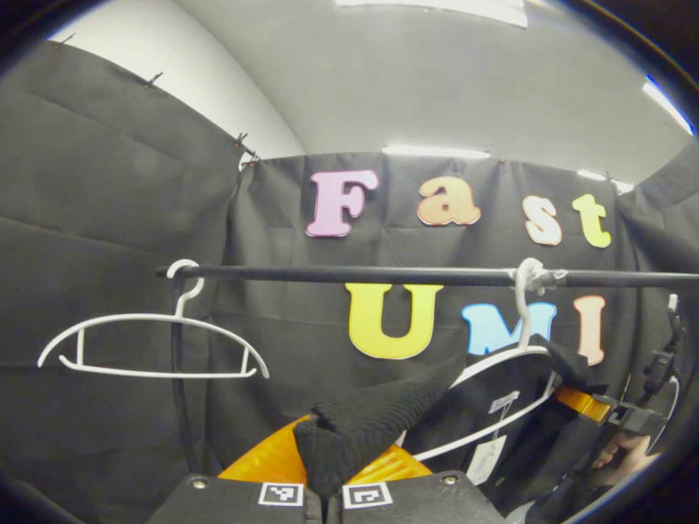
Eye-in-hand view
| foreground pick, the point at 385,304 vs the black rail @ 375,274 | The black rail @ 375,274. |
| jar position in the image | No jar visible. |
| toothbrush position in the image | Toothbrush not visible. |
